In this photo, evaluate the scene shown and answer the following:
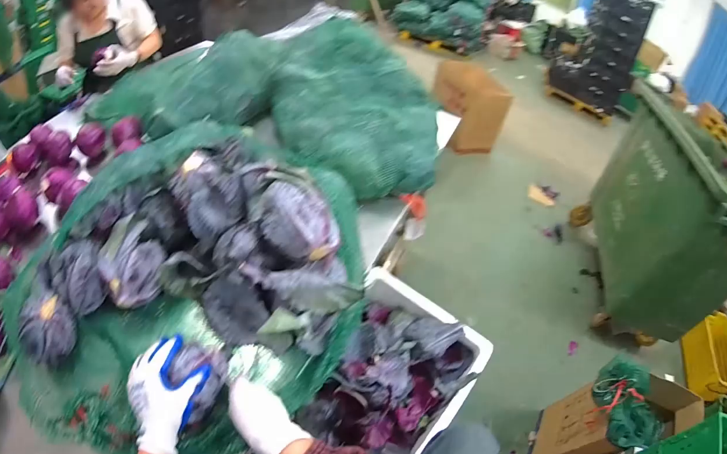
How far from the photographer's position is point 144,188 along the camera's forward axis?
645 mm

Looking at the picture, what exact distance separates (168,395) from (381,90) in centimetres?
95.3

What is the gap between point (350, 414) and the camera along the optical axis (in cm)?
71.8

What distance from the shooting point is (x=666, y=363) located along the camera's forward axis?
1.487 meters

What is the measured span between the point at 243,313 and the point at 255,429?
0.237 metres

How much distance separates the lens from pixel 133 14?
1.127 m

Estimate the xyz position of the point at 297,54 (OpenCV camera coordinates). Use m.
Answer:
(-0.197, -0.517, 0.970)

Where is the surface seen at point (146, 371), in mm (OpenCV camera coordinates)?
(-284, 192, 379)

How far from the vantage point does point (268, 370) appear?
51.0cm

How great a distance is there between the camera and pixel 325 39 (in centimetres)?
101.0

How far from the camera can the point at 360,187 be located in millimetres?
798

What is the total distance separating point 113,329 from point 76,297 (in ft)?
0.307

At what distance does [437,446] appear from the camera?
0.603 metres

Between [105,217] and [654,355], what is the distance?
2.552 m

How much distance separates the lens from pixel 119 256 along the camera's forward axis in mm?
506

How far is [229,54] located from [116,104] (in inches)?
15.81

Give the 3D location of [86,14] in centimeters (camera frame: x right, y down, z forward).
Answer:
(-120.7, -92.1, 99.2)
